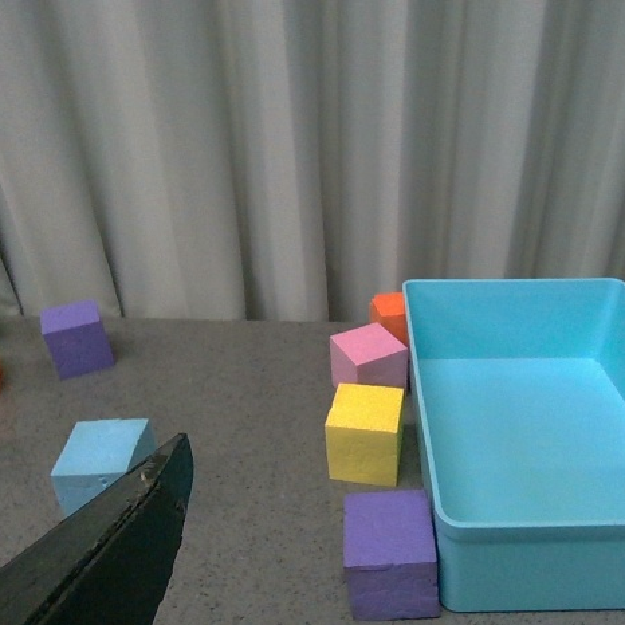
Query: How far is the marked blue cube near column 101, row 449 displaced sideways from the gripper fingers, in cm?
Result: 21.2 centimeters to the left or so.
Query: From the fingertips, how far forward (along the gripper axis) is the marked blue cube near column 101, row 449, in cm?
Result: 23.7 centimeters in the pointing direction.
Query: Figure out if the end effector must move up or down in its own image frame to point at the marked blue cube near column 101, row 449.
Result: Shift down.
